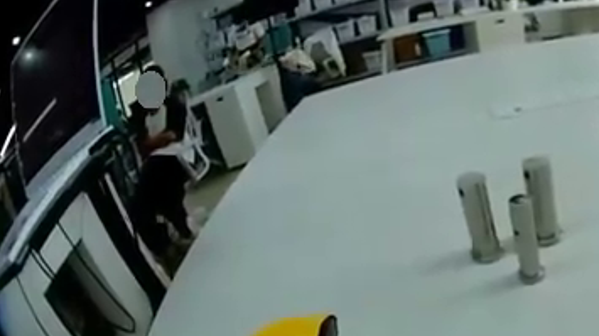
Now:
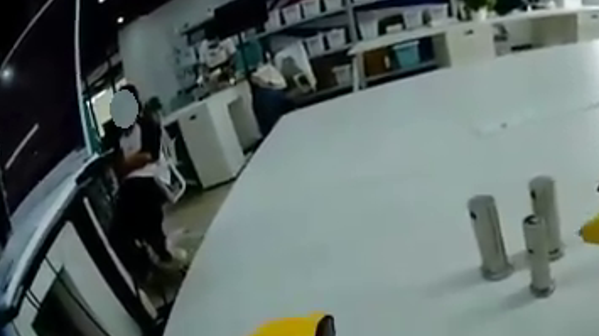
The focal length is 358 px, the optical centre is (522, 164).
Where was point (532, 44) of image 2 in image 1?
[562, 35]
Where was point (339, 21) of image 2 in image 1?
[370, 7]
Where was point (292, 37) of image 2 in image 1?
[322, 23]
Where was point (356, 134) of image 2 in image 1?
[372, 115]
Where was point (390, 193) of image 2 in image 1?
[395, 172]
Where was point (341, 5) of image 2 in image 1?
out of view
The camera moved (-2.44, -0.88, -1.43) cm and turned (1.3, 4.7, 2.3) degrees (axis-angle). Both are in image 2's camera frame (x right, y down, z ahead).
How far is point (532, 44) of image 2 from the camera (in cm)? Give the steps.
Same point in image 1: (562, 35)
Lens distortion: too large to triangulate
Depth ≈ 412.3 cm
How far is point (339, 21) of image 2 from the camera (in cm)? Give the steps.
Same point in image 1: (370, 7)
Lens distortion: too large to triangulate
Depth ≈ 420.4 cm
